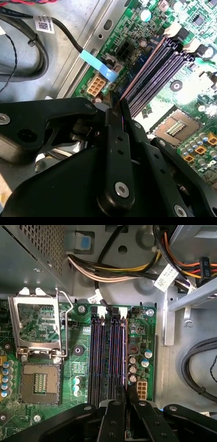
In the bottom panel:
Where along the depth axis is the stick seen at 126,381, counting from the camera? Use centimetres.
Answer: 17.7 cm
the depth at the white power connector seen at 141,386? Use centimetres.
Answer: 17.7 cm
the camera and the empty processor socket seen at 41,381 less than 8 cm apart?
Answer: nope
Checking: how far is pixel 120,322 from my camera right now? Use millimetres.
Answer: 179 mm
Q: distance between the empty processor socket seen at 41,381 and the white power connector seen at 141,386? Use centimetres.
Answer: 10.4 cm
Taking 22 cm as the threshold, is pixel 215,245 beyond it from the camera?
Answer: nope
